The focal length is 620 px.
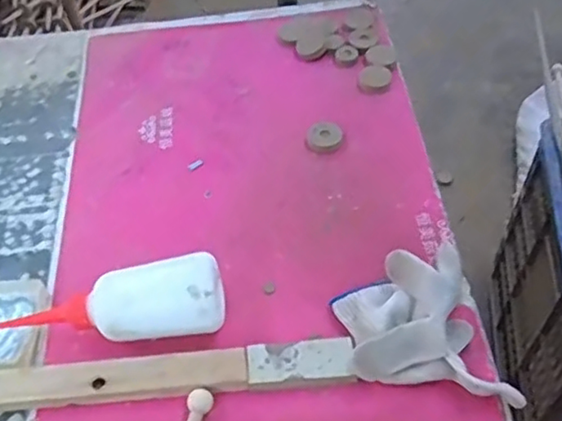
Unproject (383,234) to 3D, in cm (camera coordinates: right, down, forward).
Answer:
(9.2, 2.2, 55.9)

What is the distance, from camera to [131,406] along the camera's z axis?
48.0 cm

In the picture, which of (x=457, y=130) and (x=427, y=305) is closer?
(x=427, y=305)

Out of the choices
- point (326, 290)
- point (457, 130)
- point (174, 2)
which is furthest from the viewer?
point (174, 2)

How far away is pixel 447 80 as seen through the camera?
4.905 feet

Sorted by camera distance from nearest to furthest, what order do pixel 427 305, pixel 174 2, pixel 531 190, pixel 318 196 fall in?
pixel 427 305 → pixel 318 196 → pixel 531 190 → pixel 174 2

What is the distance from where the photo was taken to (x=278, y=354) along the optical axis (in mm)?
479

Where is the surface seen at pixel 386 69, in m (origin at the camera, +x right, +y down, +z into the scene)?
(0.113, -0.151, 0.670)

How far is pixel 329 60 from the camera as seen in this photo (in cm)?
69.3

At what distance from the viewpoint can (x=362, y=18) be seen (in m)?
0.725

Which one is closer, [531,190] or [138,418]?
[138,418]

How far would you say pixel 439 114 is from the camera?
1.435 meters

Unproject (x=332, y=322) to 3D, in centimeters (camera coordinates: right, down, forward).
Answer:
(4.2, 9.1, 50.5)

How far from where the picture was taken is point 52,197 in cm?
60.2

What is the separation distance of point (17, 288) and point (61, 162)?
0.146 metres

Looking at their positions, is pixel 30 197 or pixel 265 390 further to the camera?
pixel 30 197

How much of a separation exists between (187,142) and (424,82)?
964 mm

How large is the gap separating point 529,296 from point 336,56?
0.555 metres

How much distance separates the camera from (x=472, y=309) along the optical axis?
50.5 cm

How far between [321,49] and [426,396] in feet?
1.307

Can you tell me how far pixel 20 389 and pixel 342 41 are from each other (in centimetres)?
48.1

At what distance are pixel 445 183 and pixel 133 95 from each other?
0.899 meters

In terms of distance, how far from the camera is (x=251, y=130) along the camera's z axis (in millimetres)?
640
